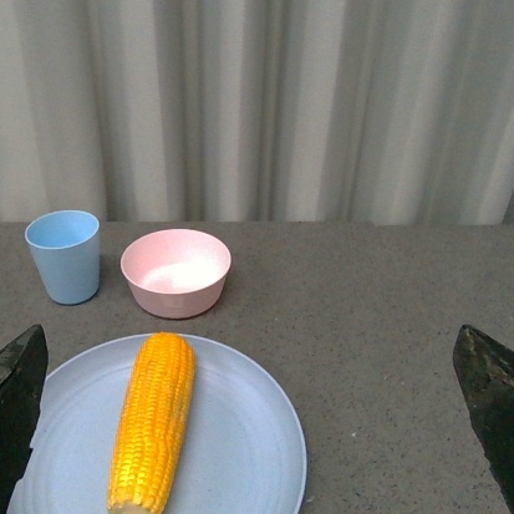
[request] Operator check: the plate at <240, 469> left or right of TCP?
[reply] right
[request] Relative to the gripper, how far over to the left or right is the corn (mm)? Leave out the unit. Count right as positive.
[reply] -45
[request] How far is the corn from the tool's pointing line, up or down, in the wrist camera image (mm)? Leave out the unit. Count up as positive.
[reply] -233
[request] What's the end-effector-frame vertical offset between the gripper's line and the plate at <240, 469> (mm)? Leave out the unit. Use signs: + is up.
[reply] -272
